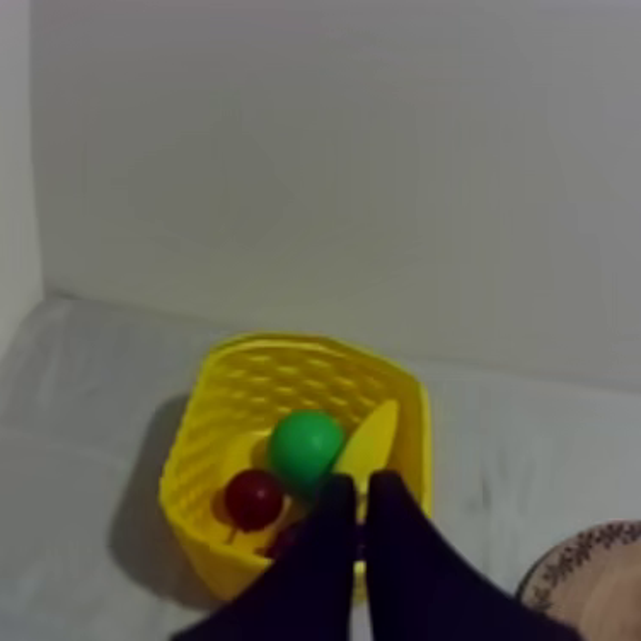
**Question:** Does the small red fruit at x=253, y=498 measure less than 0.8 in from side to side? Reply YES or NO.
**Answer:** NO

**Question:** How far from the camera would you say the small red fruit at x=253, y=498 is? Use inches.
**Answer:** The small red fruit at x=253, y=498 sits about 20.5 in away.

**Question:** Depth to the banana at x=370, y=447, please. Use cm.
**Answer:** About 54.5 cm from the camera.

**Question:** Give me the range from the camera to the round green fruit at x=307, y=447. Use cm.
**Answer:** Approximately 55.8 cm.

